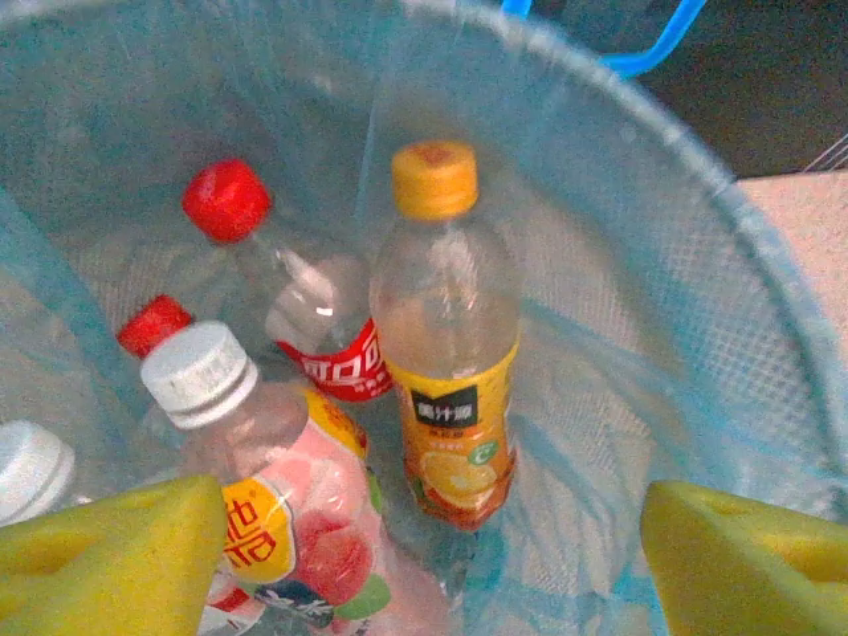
### Is the red-capped bottle seen at column 308, row 278 positioned left of the gripper? Answer yes or no.
yes

### Would the gripper fingertips overshoot the orange juice bottle seen at column 445, row 294 given a forward move of 180mm? Answer yes or no.
yes

### Moving the red-capped bottle seen at column 308, row 278 toward the orange juice bottle seen at column 445, row 294: is that a move to the left or to the right in this view?
right

